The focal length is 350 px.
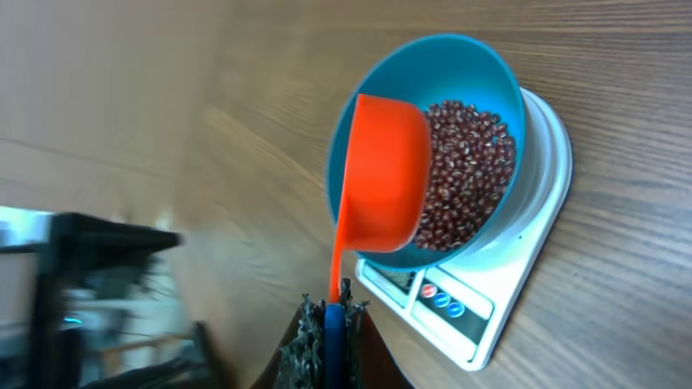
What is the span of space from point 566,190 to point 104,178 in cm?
98.8

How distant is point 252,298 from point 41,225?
346mm

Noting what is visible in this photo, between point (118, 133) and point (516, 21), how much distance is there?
885mm

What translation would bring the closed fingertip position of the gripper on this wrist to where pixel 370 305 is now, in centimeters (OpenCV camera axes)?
(2.9, 8.5, 28.0)

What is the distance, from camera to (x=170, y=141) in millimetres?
928

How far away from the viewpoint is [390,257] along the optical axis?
260mm

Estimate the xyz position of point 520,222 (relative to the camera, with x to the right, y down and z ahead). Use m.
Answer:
(0.124, 0.020, 0.244)

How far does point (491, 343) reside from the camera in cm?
26.0

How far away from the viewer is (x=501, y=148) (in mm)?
254

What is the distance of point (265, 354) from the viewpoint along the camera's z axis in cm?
50.1

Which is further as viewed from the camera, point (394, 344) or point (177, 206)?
point (177, 206)

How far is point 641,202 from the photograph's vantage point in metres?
0.225

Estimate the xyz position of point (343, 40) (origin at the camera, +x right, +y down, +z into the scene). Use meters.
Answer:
(0.000, -0.222, 0.508)

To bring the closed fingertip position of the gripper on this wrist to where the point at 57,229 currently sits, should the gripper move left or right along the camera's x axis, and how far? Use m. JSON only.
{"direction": "left", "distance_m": 0.195}

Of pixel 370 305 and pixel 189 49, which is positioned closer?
pixel 370 305

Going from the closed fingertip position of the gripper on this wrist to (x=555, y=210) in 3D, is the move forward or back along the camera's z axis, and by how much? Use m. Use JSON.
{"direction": "forward", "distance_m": 0.150}

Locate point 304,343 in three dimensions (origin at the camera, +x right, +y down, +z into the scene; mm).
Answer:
(-7, 29, 68)

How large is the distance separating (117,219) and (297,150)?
680 mm

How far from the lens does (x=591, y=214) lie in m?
0.243

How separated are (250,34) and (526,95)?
2.270 ft

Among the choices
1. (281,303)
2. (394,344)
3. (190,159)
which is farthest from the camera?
(190,159)

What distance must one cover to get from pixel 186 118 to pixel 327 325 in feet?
3.182

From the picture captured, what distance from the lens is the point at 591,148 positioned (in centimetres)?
25.1

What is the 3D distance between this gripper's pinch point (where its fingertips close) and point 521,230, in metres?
0.203

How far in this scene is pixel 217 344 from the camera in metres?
0.610

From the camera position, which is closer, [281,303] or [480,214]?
[480,214]

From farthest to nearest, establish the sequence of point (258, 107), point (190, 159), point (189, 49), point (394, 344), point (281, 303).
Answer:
point (190, 159), point (189, 49), point (258, 107), point (281, 303), point (394, 344)
